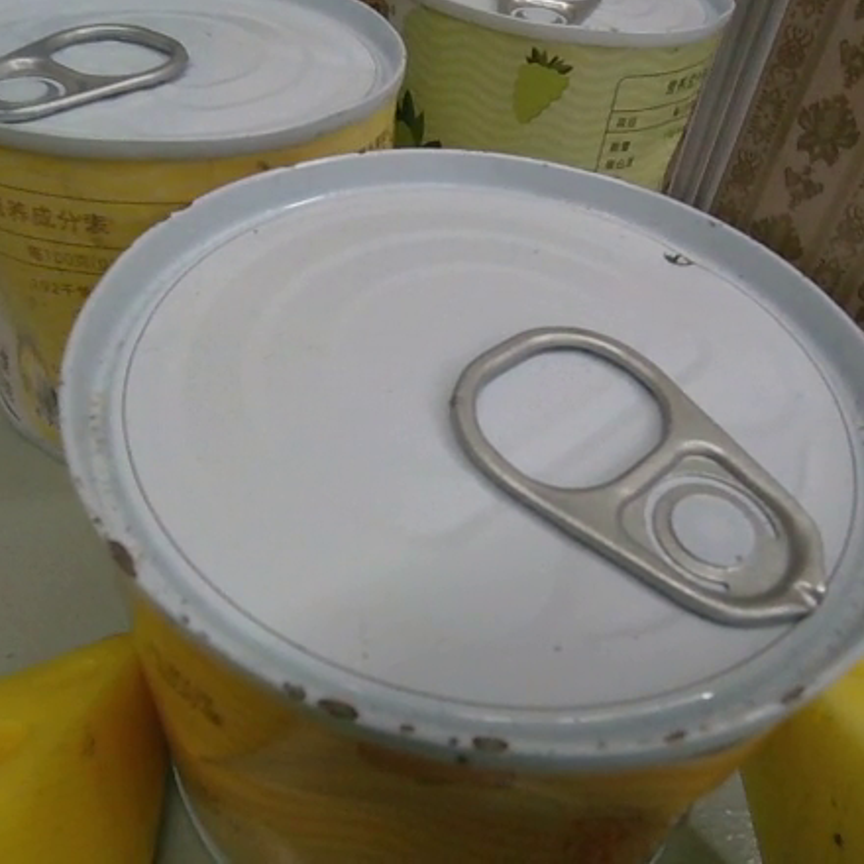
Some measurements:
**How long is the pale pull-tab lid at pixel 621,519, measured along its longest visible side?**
1.3in.

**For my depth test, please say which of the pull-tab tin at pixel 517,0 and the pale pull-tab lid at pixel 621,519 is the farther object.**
The pull-tab tin.

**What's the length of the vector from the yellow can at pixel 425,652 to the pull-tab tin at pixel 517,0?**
5.4in.

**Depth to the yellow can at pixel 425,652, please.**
1.9in.

